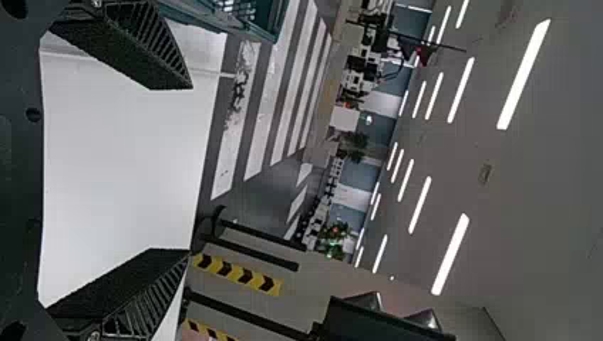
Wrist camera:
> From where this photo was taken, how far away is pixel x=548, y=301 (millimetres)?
Around 2221 mm
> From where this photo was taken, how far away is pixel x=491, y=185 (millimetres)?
Around 3585 mm
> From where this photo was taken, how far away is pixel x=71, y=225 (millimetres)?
Around 390 mm
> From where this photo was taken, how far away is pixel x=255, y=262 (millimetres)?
Around 2771 mm
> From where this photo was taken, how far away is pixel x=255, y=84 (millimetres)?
Around 2891 mm
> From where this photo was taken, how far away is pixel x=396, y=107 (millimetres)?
Around 14494 mm
